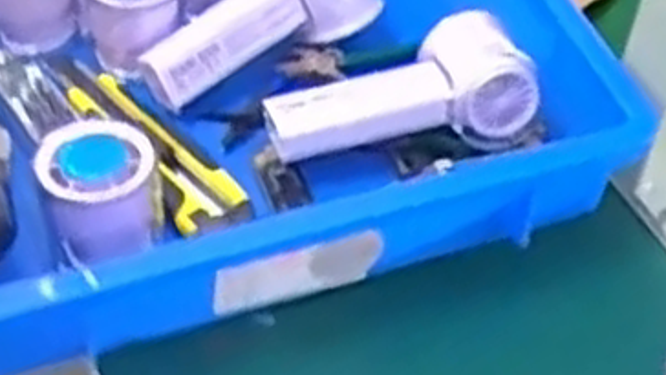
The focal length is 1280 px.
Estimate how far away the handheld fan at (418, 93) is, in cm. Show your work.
Endpoints: (263, 102), (538, 81)
Physical span ≈ 14.5 cm
Span in the image = √((538 − 263)² + (102 − 81)²) = 276 px
Distance = focal length × physical span ÷ span in the image = 1280 × 14.5 ÷ 276 = 67.2 cm
